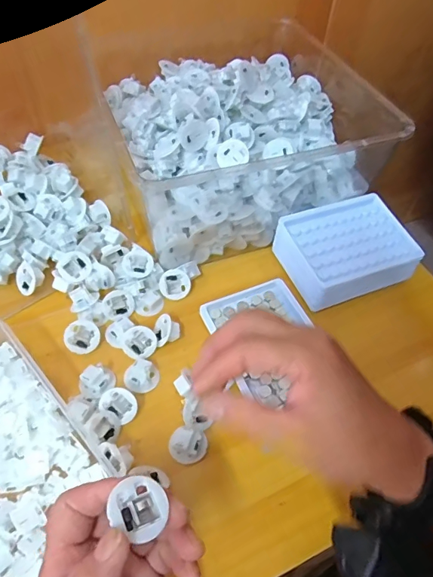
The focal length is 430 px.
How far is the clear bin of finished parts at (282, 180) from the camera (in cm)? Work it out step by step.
Edges: (129, 181), (399, 109)
Physical size ≈ 35.2 cm
Apparent size = √((399 − 129)² + (181 − 109)²) = 279 px
Distance from the camera = focal length × physical size / apparent size = 430 × 35.2 / 279 = 54.3 cm
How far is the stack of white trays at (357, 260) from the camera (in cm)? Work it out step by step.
Edges: (284, 270), (405, 228)
Physical size ≈ 14.1 cm
Apparent size = √((405 − 284)² + (270 − 228)²) = 128 px
Distance from the camera = focal length × physical size / apparent size = 430 × 14.1 / 128 = 47.4 cm
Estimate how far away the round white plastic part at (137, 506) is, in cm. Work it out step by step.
Edges: (137, 475), (137, 545)
Physical size ≈ 3.9 cm
Apparent size = 545 − 475 = 70 px
Distance from the camera = focal length × physical size / apparent size = 430 × 3.9 / 70 = 24.0 cm
